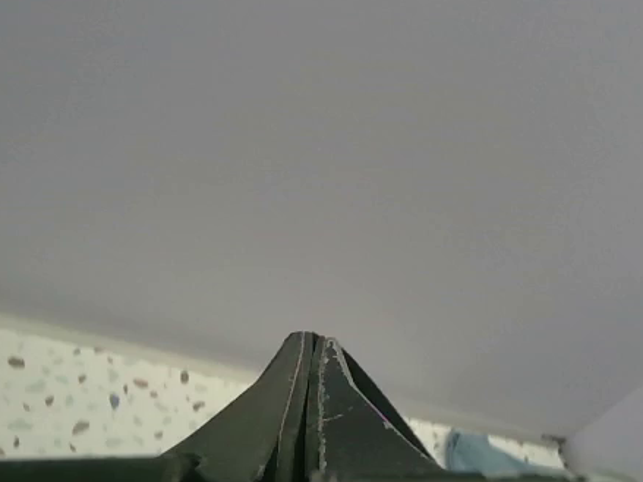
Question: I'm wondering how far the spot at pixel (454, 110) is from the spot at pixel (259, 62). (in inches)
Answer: Approximately 8.3 in.

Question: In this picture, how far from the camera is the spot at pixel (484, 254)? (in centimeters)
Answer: Somewhere near 75.2 cm.

